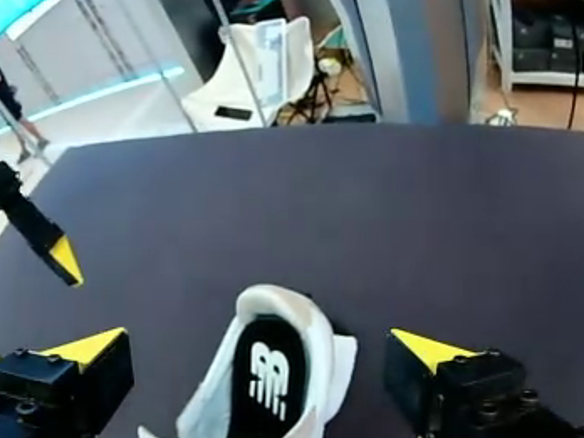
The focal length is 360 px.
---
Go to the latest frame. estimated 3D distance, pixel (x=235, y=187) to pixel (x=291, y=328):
303 millimetres
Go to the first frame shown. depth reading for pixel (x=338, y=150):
491 millimetres
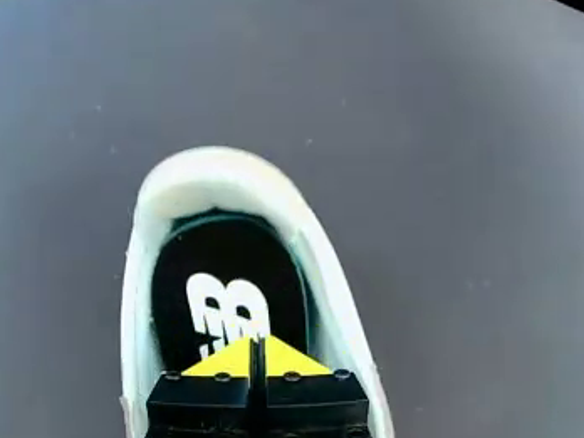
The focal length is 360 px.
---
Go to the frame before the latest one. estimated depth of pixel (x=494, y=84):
1611 millimetres
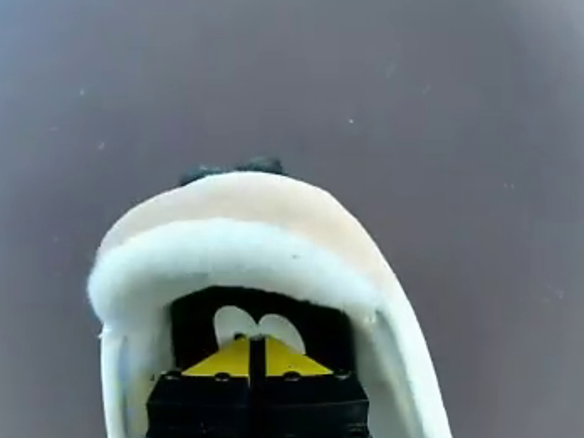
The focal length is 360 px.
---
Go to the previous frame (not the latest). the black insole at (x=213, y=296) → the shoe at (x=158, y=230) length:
30 millimetres
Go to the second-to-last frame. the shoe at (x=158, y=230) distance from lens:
110 millimetres
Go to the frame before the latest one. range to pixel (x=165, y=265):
115 millimetres
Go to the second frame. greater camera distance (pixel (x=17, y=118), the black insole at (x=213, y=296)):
Pixel (x=17, y=118)
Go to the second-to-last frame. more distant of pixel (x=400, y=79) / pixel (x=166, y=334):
Pixel (x=400, y=79)
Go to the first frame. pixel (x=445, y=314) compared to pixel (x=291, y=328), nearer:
Pixel (x=291, y=328)
